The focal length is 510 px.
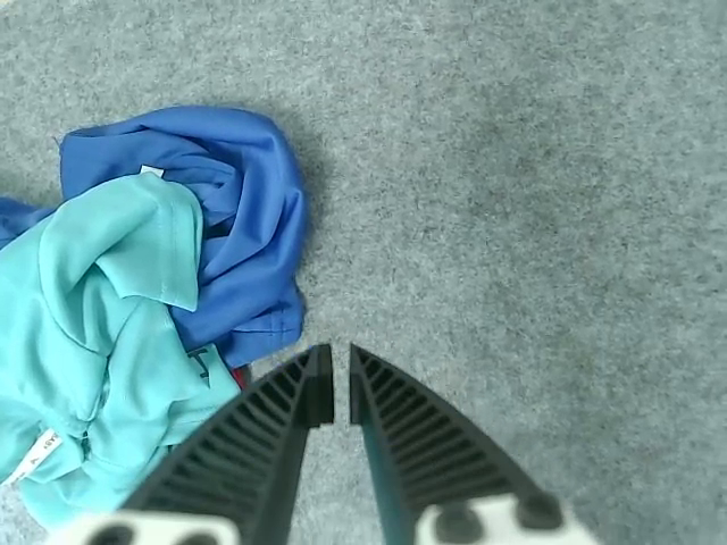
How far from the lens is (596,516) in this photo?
269mm

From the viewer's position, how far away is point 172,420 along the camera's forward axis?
258 mm

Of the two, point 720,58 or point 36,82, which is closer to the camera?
point 720,58

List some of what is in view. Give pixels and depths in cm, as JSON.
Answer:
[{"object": "blue shirt", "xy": [244, 193], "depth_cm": 27.2}, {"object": "teal shirt", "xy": [103, 308], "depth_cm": 23.4}, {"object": "grey worktop", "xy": [523, 170], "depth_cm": 28.5}]

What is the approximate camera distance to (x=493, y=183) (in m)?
0.287

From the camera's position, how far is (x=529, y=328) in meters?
0.279

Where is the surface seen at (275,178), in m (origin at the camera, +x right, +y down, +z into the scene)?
(-0.045, -0.050, 0.268)

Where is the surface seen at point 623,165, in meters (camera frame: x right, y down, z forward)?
(0.142, -0.059, 0.279)

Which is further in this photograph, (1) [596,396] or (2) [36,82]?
(2) [36,82]

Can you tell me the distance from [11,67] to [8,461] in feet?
0.798

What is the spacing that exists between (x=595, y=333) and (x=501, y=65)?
157mm

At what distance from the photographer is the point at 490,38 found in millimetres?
293

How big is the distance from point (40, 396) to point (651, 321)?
0.302 m

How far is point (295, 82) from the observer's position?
1.000 feet

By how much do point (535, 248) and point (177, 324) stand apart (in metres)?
0.191

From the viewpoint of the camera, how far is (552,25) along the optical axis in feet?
0.948

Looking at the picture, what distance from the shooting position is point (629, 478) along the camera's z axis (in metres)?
0.268
